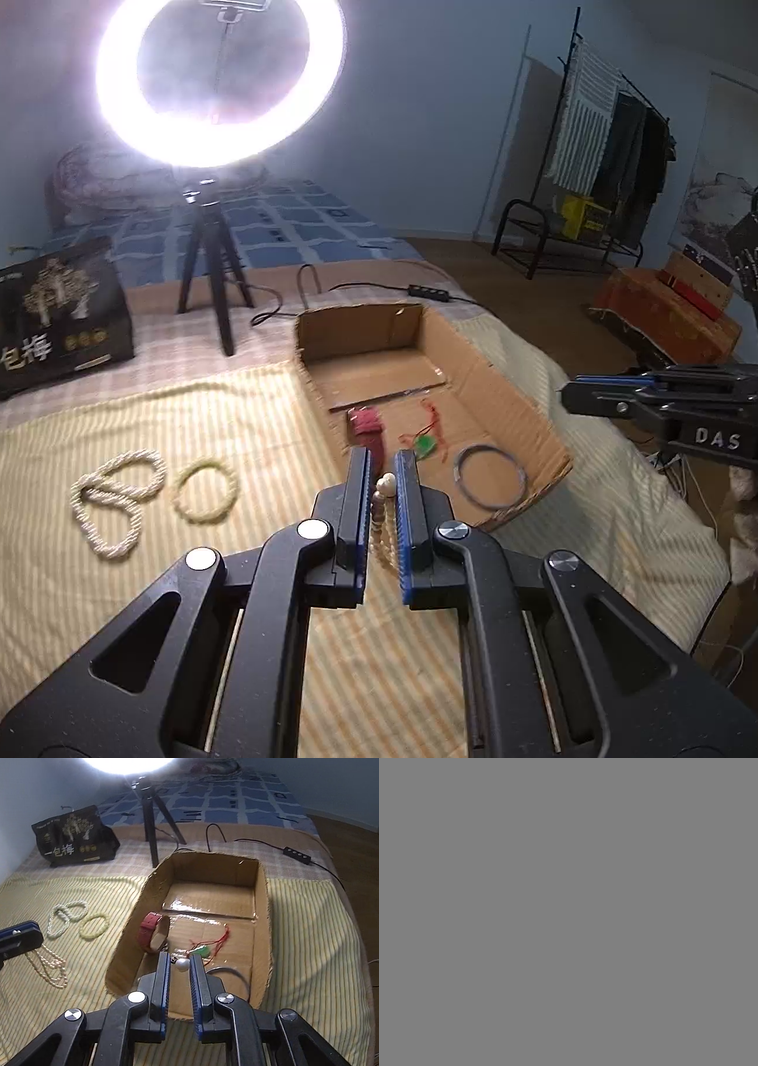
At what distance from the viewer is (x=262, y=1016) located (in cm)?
7.6

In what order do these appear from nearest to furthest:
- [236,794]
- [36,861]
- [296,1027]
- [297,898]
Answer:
1. [296,1027]
2. [297,898]
3. [36,861]
4. [236,794]

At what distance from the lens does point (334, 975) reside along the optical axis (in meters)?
0.240

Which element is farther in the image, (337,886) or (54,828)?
(54,828)

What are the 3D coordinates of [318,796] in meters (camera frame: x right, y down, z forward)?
(1.087, -0.933, 1.255)

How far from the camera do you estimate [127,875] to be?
0.434 meters

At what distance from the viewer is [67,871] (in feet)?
1.574

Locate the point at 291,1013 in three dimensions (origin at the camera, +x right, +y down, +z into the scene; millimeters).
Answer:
(43, 42, 70)

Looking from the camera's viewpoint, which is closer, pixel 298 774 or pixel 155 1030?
pixel 155 1030

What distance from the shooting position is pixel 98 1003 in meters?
0.253

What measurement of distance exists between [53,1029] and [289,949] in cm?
30.0

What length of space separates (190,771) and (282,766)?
2.686 feet

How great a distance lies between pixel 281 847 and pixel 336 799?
4.877 feet

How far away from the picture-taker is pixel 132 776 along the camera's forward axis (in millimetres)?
359

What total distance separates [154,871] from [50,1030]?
298 millimetres

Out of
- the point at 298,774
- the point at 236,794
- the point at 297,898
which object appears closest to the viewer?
the point at 297,898

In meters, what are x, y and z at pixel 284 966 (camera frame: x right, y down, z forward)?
(0.136, 0.078, 0.264)

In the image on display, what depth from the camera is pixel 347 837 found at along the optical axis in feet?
3.767

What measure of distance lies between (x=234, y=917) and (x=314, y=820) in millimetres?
1540

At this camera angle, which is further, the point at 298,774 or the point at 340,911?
the point at 298,774

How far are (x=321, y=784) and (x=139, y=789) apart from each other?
1617mm

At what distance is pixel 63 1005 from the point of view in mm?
247

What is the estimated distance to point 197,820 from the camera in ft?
2.038
